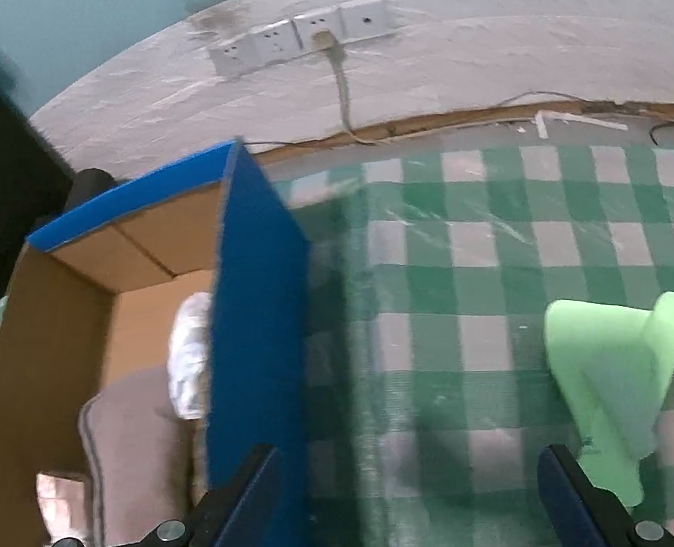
**Depth to the cloth at (610, 384), please. No need to be exact.**
196 millimeters

**Camera distance of the grey towel at (140, 444)? No need to be exact.**
228 millimeters

**From the camera's point of view, which is nearer: the spot at (452, 18) or the cardboard box at (259, 324)?**
The cardboard box at (259, 324)

**From this vantage point, how far off is the spot at (218, 18)? No need to be exact.**
639 millimeters

**Tell me whether the spot at (247, 212) is closer to the camera than the spot at (597, 195).**
Yes

**Determine the distance from the spot at (247, 212) to the cloth at (610, 384). No need to be exact.**
231 millimeters

